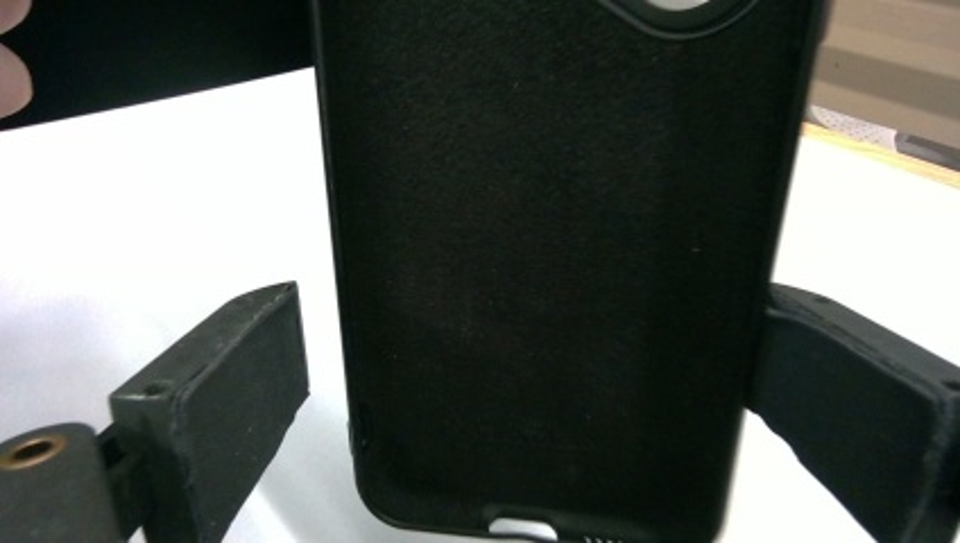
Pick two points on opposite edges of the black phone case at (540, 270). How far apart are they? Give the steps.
Actual size ≈ 6.9 cm
Edges: (338, 270), (768, 270)
Size in pixels = 768 − 338 = 430 px
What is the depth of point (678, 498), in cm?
9.2
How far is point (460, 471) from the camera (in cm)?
8.9
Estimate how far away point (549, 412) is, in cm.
8.6
